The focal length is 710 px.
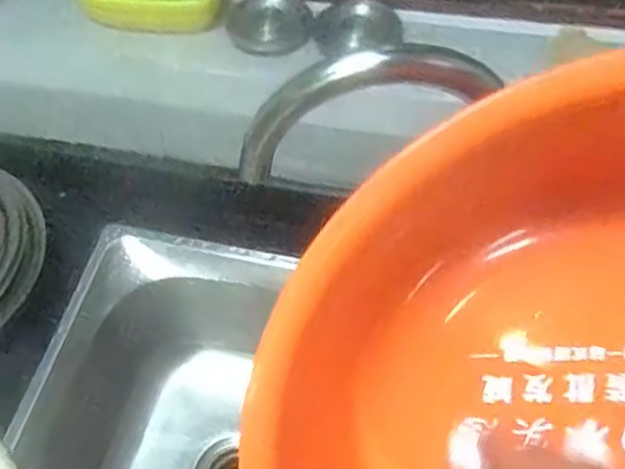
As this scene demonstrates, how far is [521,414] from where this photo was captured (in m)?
0.438

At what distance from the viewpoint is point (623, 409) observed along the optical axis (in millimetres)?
433

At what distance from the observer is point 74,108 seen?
820 mm

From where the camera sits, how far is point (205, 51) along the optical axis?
28.81 inches

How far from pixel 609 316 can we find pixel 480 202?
115 millimetres

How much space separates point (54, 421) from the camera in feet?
2.338

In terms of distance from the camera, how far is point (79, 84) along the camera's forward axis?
80.1 cm

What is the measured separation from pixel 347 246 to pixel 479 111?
7.6 centimetres

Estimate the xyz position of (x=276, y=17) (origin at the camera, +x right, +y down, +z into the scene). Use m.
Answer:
(-0.040, -0.208, 0.743)

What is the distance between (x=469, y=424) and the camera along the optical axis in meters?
0.440

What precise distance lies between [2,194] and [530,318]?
0.550 metres

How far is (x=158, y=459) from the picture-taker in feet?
2.739

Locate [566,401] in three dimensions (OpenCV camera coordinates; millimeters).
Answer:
(151, 102, 436)

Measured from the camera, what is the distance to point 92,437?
0.765m

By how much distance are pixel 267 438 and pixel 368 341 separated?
0.417ft

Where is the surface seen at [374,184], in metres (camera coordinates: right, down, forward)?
(0.025, -0.019, 0.314)

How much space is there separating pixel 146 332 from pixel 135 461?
0.524ft
